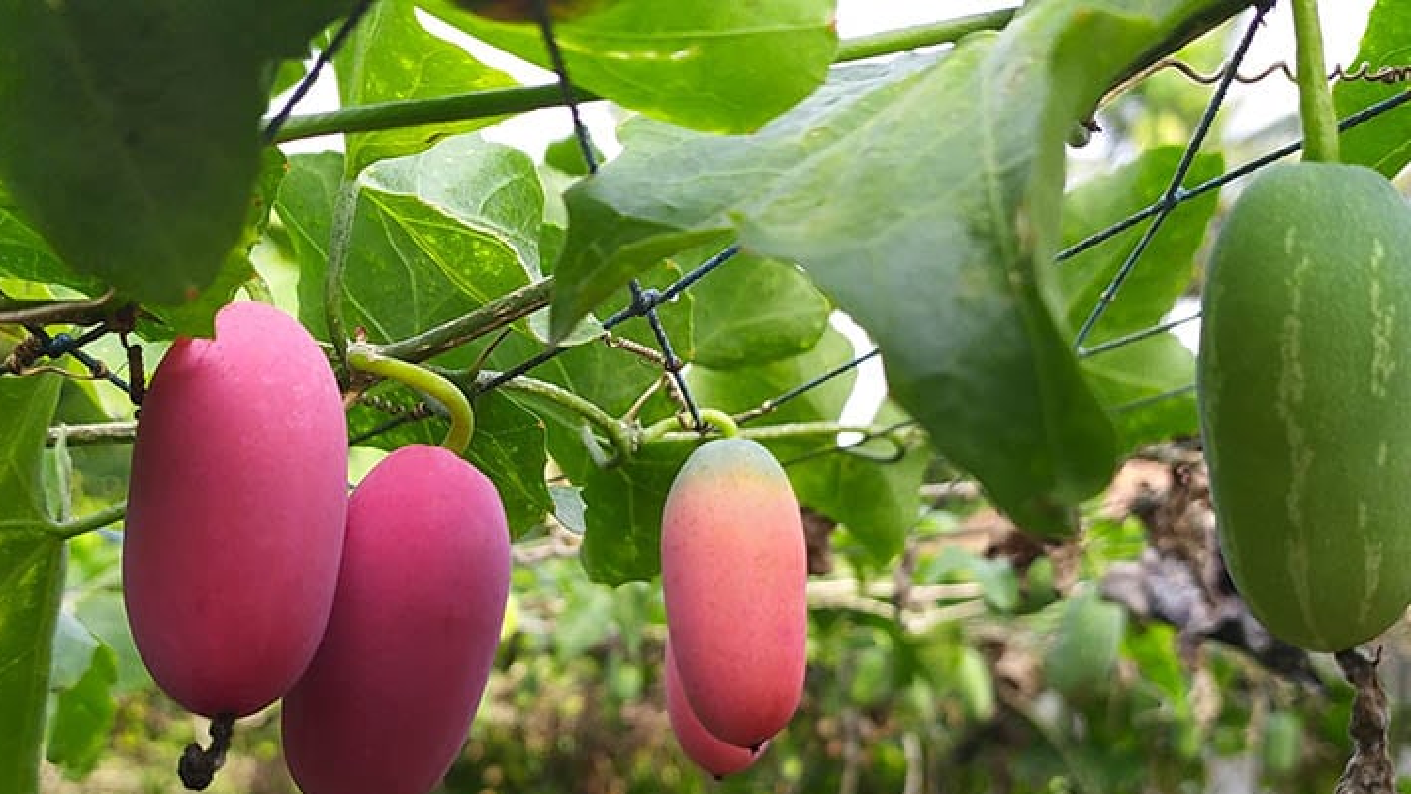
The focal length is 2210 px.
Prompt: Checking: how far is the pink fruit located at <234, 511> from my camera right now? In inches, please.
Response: approx. 11.4 inches

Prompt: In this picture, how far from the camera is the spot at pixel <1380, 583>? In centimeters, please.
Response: approx. 28.3 centimeters

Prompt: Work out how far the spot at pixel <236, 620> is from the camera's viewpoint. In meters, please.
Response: approx. 0.287 meters

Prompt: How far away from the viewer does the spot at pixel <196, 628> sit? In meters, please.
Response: approx. 0.289 meters

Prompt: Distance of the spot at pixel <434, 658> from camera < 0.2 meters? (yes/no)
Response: no

